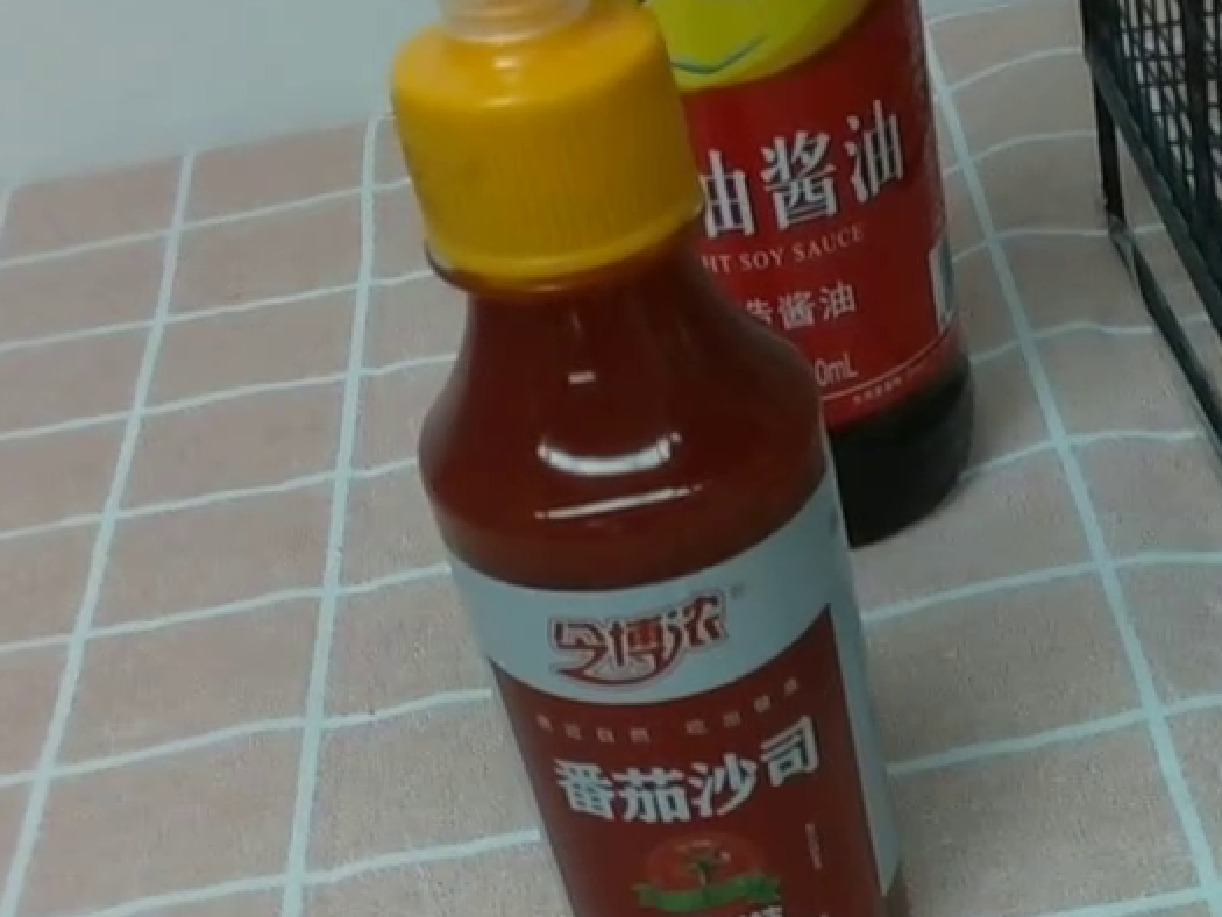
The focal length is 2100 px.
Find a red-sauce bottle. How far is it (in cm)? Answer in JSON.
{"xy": [627, 438], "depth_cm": 24.2}
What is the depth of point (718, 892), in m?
0.28
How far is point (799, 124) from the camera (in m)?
0.34
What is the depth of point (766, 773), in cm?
27.5
